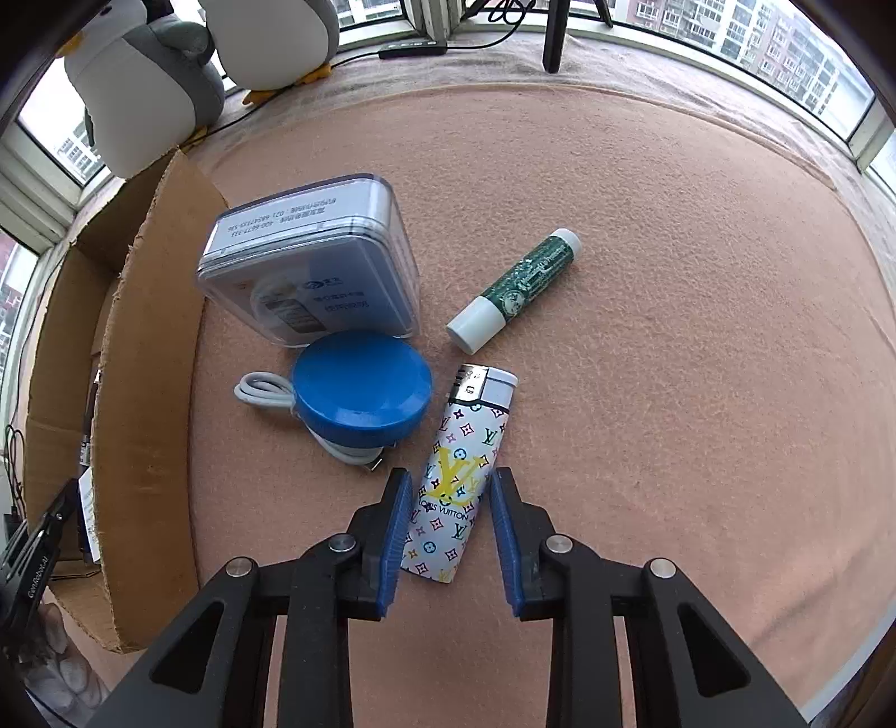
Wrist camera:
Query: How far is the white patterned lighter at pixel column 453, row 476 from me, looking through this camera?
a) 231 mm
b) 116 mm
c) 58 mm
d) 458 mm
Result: b) 116 mm
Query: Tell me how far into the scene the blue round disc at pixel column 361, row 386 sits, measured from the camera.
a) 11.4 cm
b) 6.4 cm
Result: a) 11.4 cm
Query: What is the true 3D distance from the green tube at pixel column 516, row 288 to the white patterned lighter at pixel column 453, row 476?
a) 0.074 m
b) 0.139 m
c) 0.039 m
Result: a) 0.074 m
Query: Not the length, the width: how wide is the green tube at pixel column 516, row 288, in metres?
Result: 0.016 m
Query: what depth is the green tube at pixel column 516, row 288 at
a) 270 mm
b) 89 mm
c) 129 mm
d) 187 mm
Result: c) 129 mm
